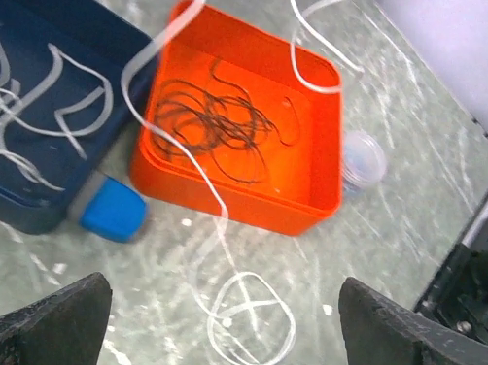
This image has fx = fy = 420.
Is the straight-line distance between the gripper's fingertips and the blue eraser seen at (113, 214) at most 42 cm? Answer in JSON. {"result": true}
Regarding the picture, is the orange tray seen at (222, 51) down or up from the blue eraser? Answer in JSON. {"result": "up"}
which side of the image does the navy tray seen at (70, 22) need to move toward to line up with the gripper? Answer in JSON. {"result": "right"}
What lateral direction should the gripper take to approach the orange tray seen at (222, 51)? Answer in JSON. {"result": "left"}
The navy tray seen at (70, 22) remains still. In the picture, must the blue eraser travel down or up to get to it? Answer in JSON. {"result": "up"}
